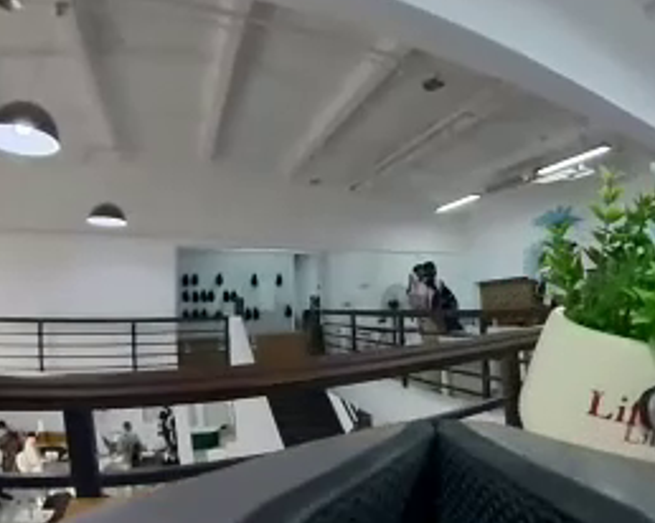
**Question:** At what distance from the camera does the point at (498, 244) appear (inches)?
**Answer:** about 225.3in

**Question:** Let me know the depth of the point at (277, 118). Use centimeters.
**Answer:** about 521.6cm

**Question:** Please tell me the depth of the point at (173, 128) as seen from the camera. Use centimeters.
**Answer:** about 539.1cm

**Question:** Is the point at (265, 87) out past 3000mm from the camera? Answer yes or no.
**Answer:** yes

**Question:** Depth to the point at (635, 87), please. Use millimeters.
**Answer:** about 1801mm

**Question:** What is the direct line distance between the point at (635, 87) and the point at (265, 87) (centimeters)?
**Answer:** about 394.9cm

